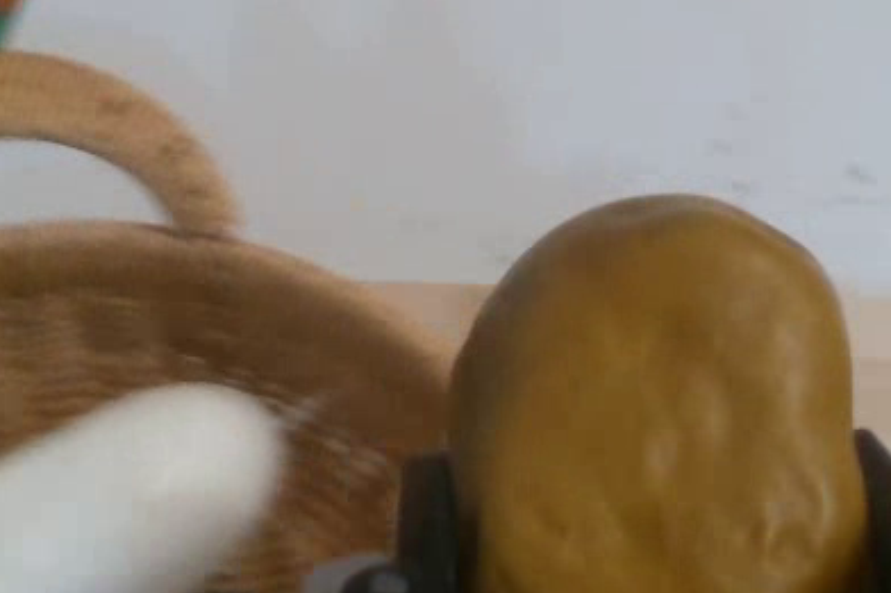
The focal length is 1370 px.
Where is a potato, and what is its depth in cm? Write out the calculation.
Position in the image: (658, 457)
Endpoints: (457, 478), (854, 451)
Apparent span = √((854 - 457)² + (478 - 451)²) = 398 px
Actual span ≈ 4.6 cm
Distance = focal length × actual span / apparent span = 1370 × 4.6 / 398 = 15.8 cm
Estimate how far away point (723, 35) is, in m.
0.497
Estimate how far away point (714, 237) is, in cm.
16.7
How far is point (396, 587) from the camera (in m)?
0.136
